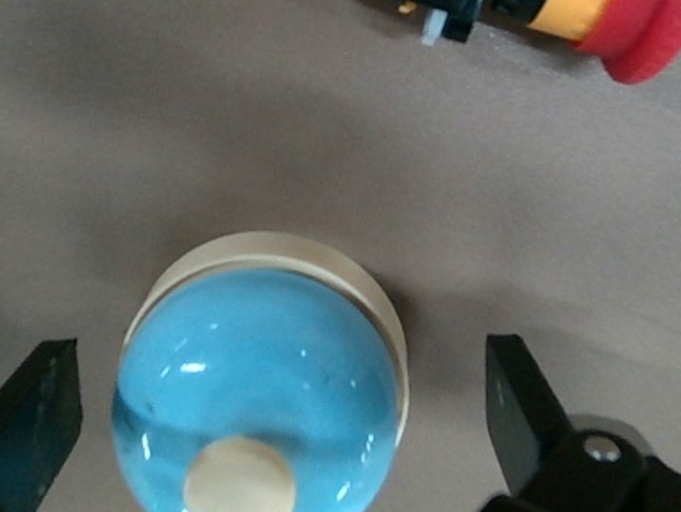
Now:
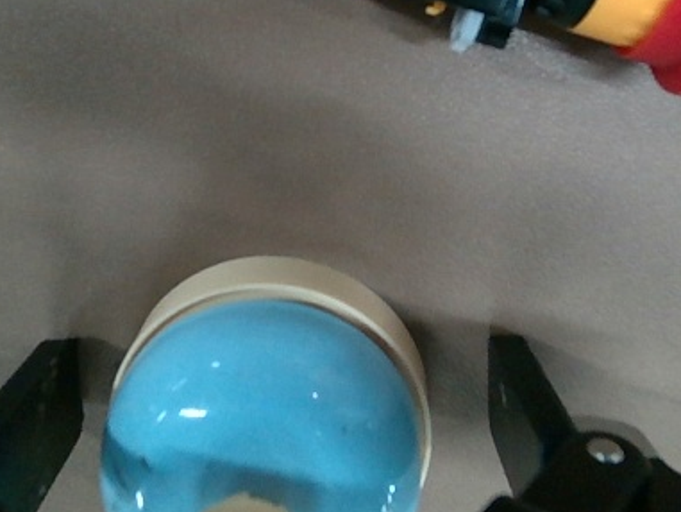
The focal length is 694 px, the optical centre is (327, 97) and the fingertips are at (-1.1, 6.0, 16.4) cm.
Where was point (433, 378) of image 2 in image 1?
[412, 342]
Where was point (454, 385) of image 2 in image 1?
[431, 349]
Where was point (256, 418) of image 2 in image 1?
[249, 373]
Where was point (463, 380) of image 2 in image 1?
[440, 344]
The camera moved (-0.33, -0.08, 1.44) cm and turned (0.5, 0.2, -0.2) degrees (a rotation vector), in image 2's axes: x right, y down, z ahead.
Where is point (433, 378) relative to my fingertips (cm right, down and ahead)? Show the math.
In image 1: (412, 342)
Lens distortion: small
Corrected for the turn = (412, 342) rotated by (-0.5, -0.2, 0.2) degrees = (409, 349)
Shift in y = 349 - 378 = -29 px
Pixels from centre = 349 - 97 = 252 px
Depth = (focal length * move down - pixels from centre * move ahead) / shift = (694 * (-0.08) - 252 * 1.44) / (-29) = (-55.52 - 362.88) / (-29) = -418.4 / (-29) = 14.4 cm
Right of the camera = (x - centre x) * depth / focal length = (433 - 327) * 14.4 / 694 = 2.2 cm
Down from the camera = (y - centre y) * depth / focal length = (378 - 97) * 14.4 / 694 = 5.8 cm
Offset = (right, down, depth) - fingertips = (2.2, 5.8, 14.4) - (-1.1, 6.0, 16.4) = (3.3, -0.2, -2.0) cm
Between the fingers? maybe
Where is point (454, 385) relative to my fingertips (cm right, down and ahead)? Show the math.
In image 1: (431, 349)
Lens distortion: small
Corrected for the turn = (431, 349) rotated by (-0.5, -0.2, 0.2) degrees = (428, 356)
Shift in y = 356 - 385 = -29 px
Pixels from centre = 356 - 97 = 259 px
Depth = (focal length * move down - pixels from centre * move ahead) / shift = (694 * (-0.08) - 259 * 1.44) / (-29) = (-55.52 - 372.96) / (-29) = -428.48 / (-29) = 14.8 cm
Right of the camera = (x - centre x) * depth / focal length = (454 - 327) * 14.8 / 694 = 2.7 cm
Down from the camera = (y - centre y) * depth / focal length = (385 - 97) * 14.8 / 694 = 6.1 cm
Offset = (right, down, depth) - fingertips = (2.7, 6.1, 14.8) - (-1.1, 6.0, 16.4) = (3.8, 0.1, -1.6) cm
Between the fingers? maybe
